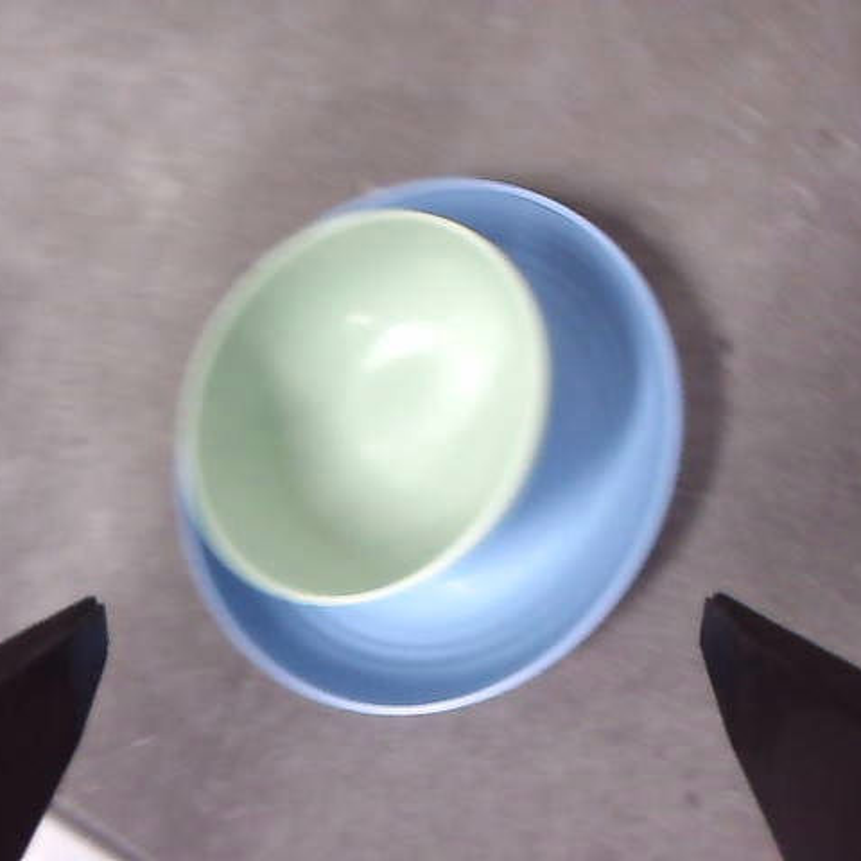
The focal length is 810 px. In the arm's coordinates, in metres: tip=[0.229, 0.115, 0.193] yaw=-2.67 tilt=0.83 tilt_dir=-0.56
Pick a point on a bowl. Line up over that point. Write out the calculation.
Bowl: at (363, 404)
Going straight down, the gripper lands at: (657, 663)
Gap right in the image ~ -0.105 m
Gap up in the image ~ 0.102 m
Image right, in the arm's axes = (cos(yaw), sin(yaw)) = (cos(-2.67), sin(-2.67)) = (-0.891, -0.454)
Image up, in the arm's axes = (-sin(yaw), cos(yaw)) = (0.454, -0.891)
Move = gap right * image right + gap up * image up = -0.105 * (-0.891, -0.454) + 0.102 * (0.454, -0.891) = (0.140, -0.043) m
Goal = tip + move = (0.229, 0.115) + (0.140, -0.043) = (0.369, 0.072) m
Length of the move = sqrt(0.140**2 + (-0.043)**2) = 0.146 m
Lined up already (within 0.02 m)? 0.146 >= 0.02, so no
